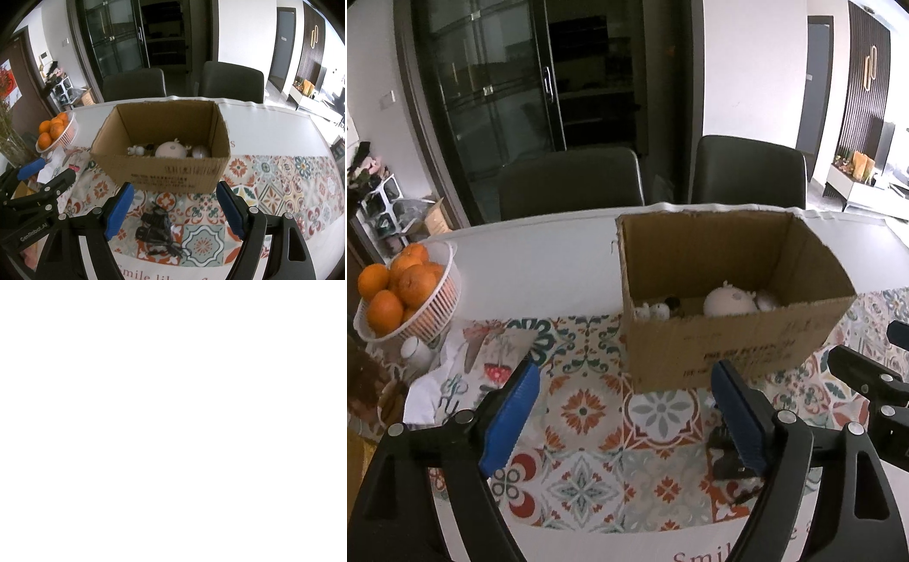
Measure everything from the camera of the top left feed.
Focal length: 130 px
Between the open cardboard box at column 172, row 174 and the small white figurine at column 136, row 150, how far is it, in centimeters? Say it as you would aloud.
sixteen centimetres
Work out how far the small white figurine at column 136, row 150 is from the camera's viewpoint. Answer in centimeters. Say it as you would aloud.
thirty-four centimetres
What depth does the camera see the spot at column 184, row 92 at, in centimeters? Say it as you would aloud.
one hundred eighty-six centimetres
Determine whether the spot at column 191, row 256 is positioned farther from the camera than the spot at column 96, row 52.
no
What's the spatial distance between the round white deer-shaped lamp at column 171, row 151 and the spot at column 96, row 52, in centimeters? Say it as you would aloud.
one hundred sixty-nine centimetres
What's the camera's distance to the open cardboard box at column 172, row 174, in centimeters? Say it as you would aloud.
twenty-one centimetres
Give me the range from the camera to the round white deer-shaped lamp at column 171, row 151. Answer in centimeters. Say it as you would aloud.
twenty-nine centimetres
